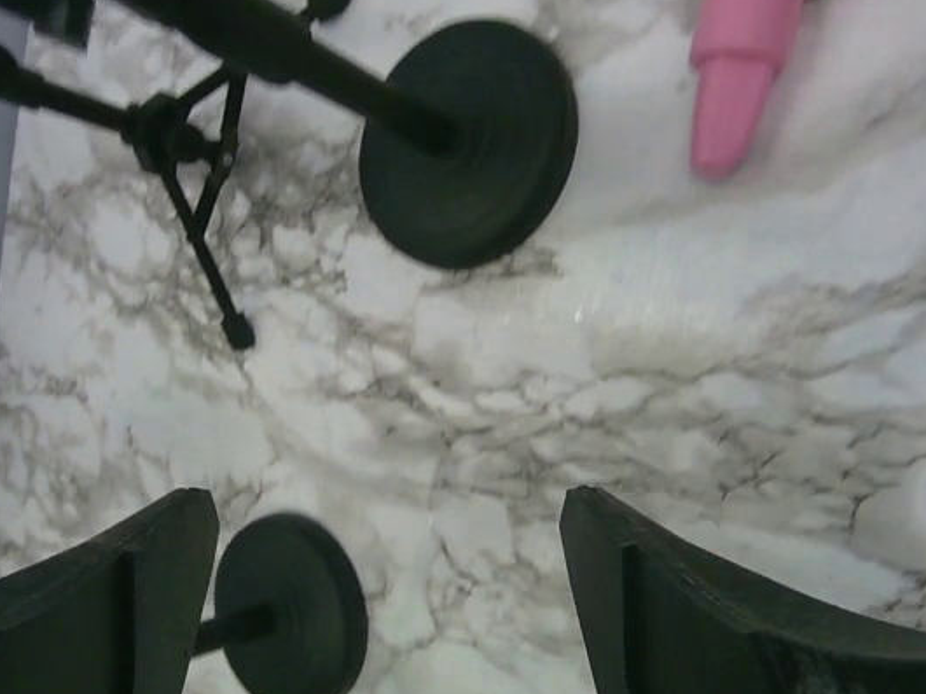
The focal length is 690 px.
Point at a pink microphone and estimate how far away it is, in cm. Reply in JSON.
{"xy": [745, 37], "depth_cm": 21.8}
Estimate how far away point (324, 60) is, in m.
0.23
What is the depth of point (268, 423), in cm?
39.7
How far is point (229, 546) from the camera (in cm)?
39.6
